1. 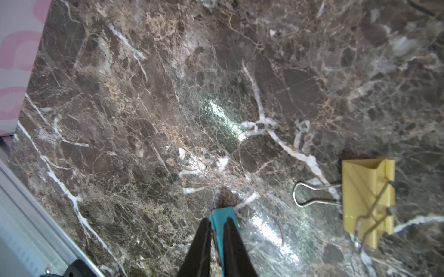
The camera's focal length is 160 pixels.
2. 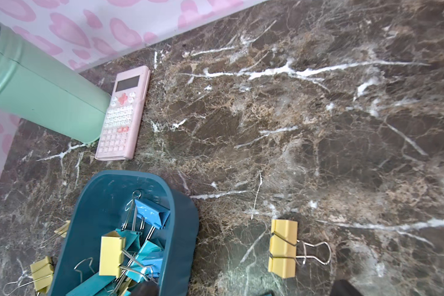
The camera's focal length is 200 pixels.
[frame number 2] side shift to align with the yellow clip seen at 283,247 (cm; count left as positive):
-4.0
